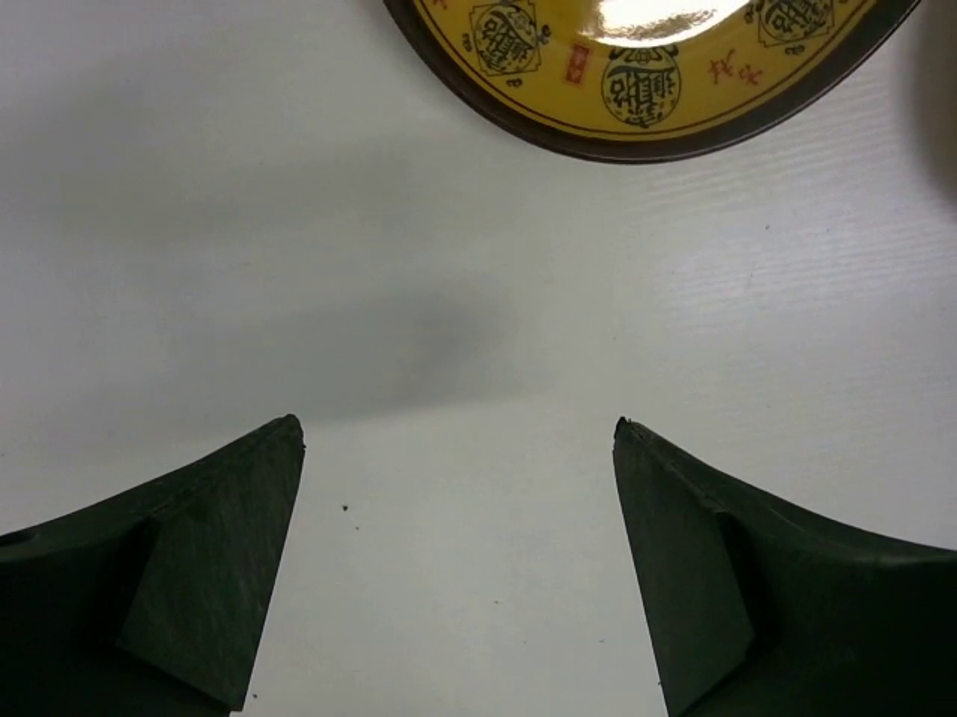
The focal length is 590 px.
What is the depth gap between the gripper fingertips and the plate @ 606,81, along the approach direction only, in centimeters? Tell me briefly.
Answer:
About 8.3 cm, forward only.
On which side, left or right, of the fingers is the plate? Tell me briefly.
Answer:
Looks like right.
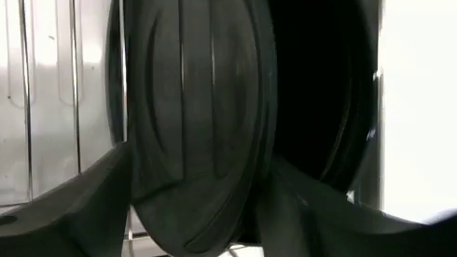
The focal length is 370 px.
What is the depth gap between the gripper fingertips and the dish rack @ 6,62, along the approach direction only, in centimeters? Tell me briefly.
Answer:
About 7.8 cm, forward only.
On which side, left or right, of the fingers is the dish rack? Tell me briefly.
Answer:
Looks like left.
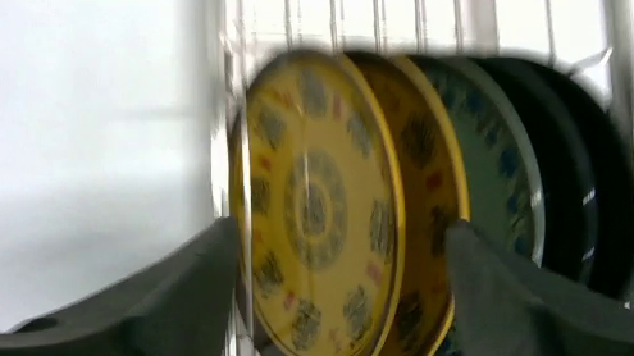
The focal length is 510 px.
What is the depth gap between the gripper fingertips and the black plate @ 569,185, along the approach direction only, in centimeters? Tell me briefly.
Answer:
About 3.5 cm, forward only.
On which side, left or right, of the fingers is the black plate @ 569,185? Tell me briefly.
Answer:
Looks like right.
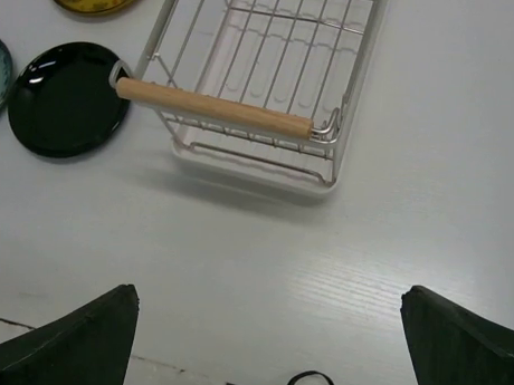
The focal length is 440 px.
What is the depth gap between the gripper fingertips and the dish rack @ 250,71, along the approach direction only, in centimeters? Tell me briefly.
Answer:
About 37.4 cm, forward only.
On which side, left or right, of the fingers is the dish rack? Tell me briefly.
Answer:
Looks like left.
